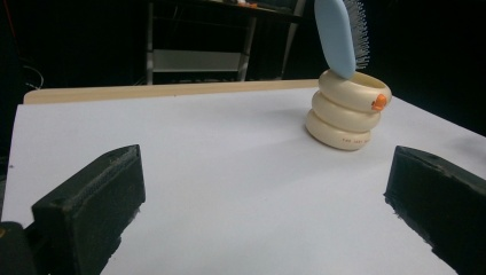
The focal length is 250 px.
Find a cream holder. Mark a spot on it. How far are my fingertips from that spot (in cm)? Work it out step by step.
Where the fingertips would meet: pixel (264, 154), depth: about 11.4 cm
Cream holder: pixel (350, 100), depth: about 33.1 cm
Forward = object depth - fingertip depth = 33.1 - 11.4 = 21.7 cm
Right of the fingertips: about 13.3 cm
Down from the fingertips: about -5.7 cm
Straight-line distance = sqrt(forward^2 + right^2 + down^2) = sqrt(21.7^2 + 13.3^2 + (-5.7)^2) = 26.1 cm
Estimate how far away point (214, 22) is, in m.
1.72
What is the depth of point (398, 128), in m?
0.50
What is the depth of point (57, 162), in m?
0.24
